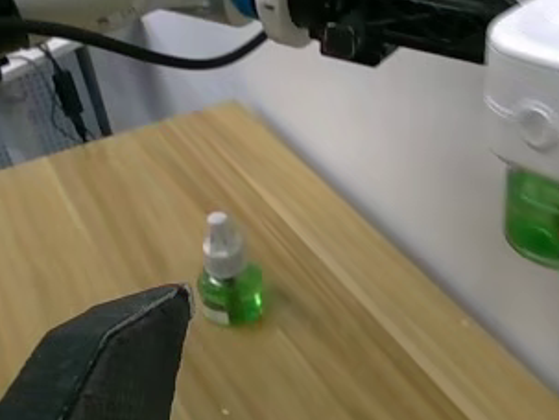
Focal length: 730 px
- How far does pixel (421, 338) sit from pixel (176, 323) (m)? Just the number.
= 0.401
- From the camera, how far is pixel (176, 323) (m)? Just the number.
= 0.100
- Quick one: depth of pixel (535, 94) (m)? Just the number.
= 0.191
